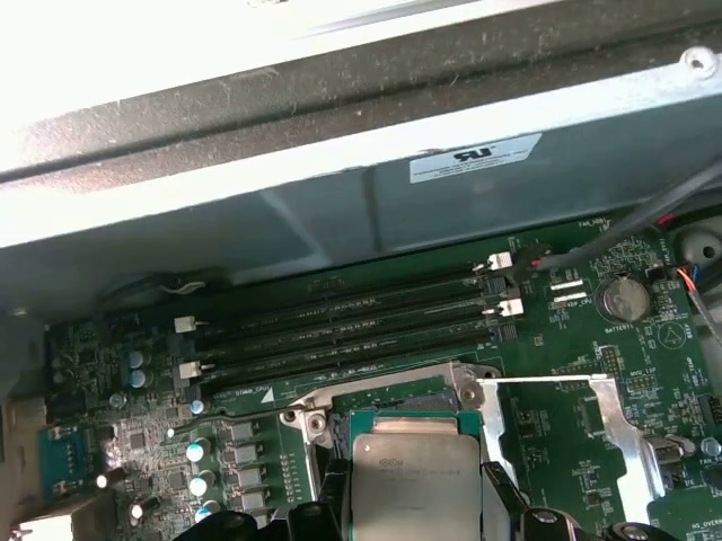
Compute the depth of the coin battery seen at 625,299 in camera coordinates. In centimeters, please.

20.7 centimeters.

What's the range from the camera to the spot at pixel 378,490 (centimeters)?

13.6 centimeters.

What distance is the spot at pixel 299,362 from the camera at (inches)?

8.3 inches.

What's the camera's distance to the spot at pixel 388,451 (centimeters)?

13.9 centimeters.

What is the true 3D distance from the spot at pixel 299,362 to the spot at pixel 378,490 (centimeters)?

8.5 centimeters.

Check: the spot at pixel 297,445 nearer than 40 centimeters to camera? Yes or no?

Yes.

